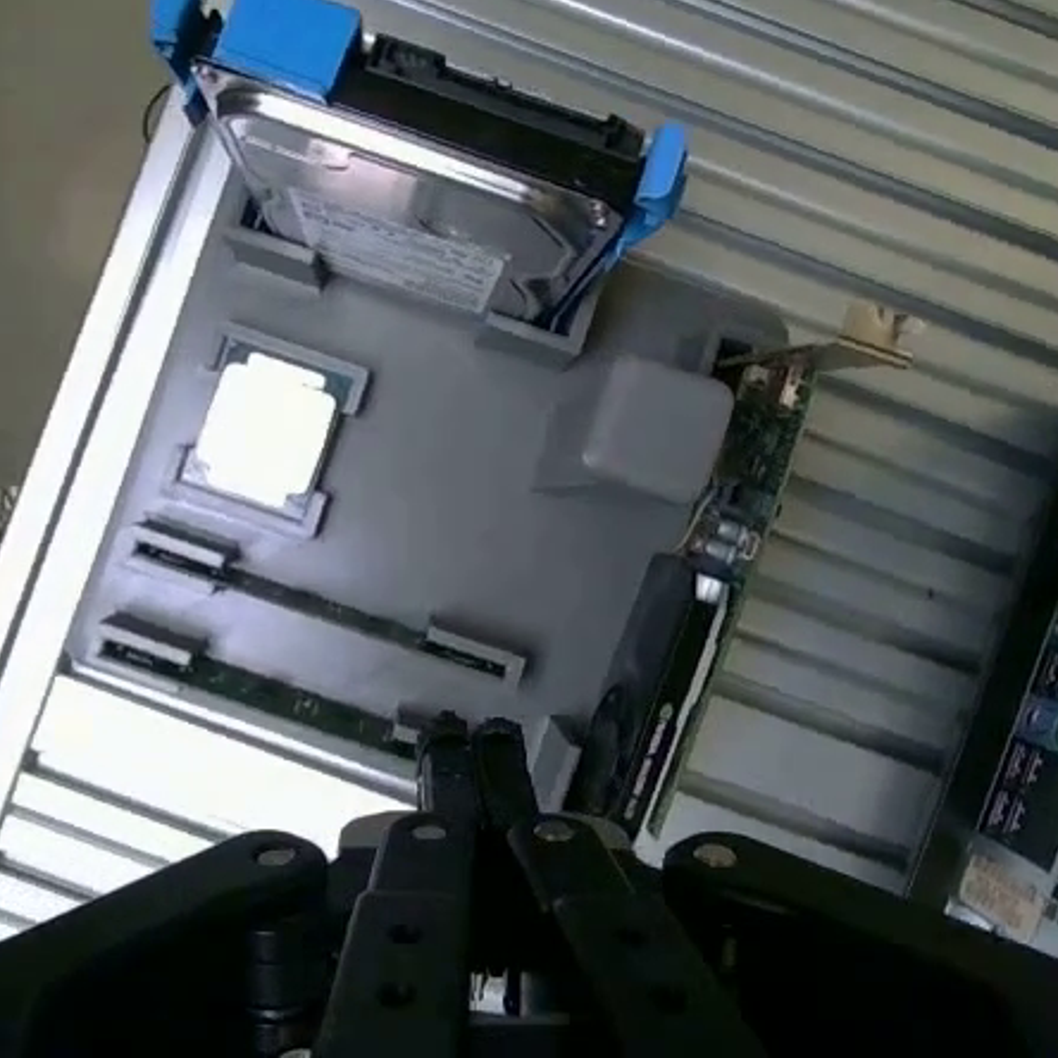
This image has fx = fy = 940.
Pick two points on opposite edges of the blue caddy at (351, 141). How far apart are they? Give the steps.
Actual size ~ 11.2 cm
Opposite edges: (175, 78), (632, 243)
Size in the image = sqrt((632 - 175)**2 + (243 - 78)**2) = 486 px
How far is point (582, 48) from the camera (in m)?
0.355
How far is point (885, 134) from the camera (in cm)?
35.3
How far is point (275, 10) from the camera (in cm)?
19.3
